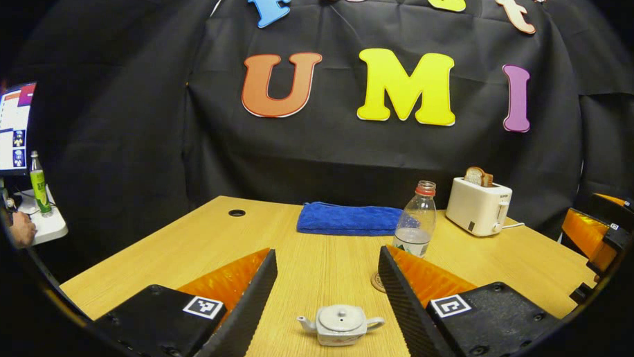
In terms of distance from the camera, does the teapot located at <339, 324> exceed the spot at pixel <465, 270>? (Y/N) N
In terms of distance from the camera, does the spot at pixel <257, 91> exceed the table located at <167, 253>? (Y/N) Y
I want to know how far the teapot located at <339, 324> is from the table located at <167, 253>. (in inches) 15.5 inches
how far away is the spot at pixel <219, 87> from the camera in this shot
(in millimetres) 756 millimetres
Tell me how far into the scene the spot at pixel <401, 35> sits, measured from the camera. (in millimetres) 611 millimetres
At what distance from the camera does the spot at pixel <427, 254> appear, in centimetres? 43.6 centimetres
